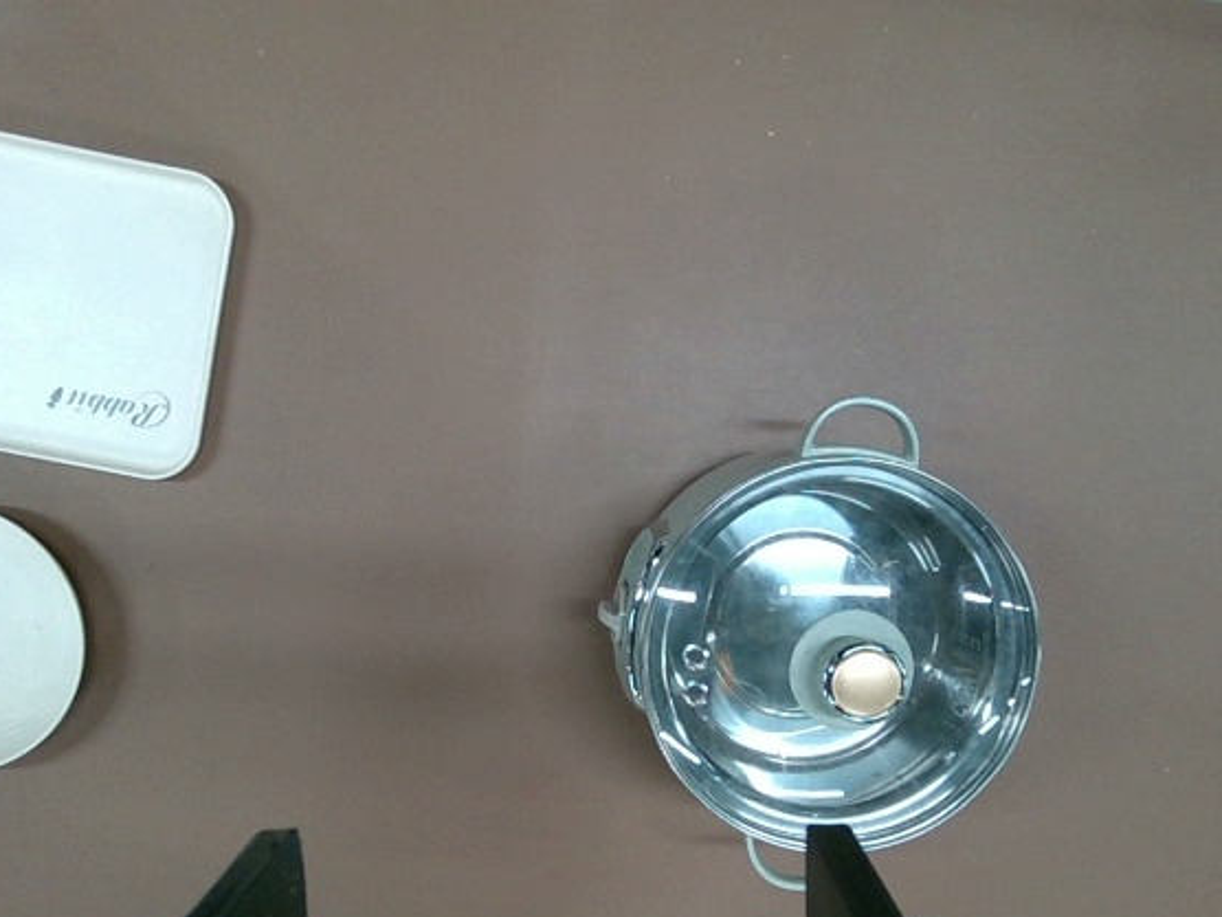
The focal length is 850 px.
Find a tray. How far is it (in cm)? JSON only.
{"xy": [62, 264], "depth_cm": 60.0}
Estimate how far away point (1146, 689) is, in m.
0.65
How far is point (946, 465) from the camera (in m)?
0.63
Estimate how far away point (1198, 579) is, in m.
0.64
